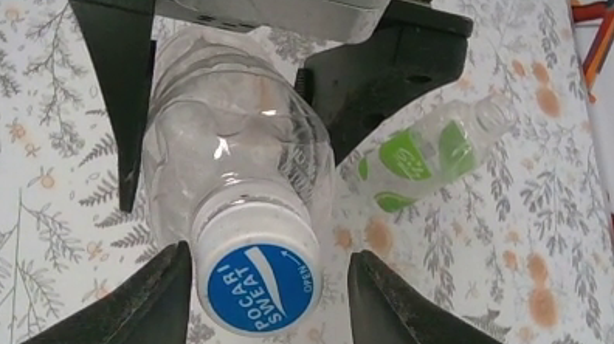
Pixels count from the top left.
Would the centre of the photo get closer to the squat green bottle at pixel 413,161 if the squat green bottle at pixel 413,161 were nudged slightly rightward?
no
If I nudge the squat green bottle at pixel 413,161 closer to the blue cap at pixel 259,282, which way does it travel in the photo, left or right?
left
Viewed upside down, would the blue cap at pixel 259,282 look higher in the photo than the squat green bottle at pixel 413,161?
yes
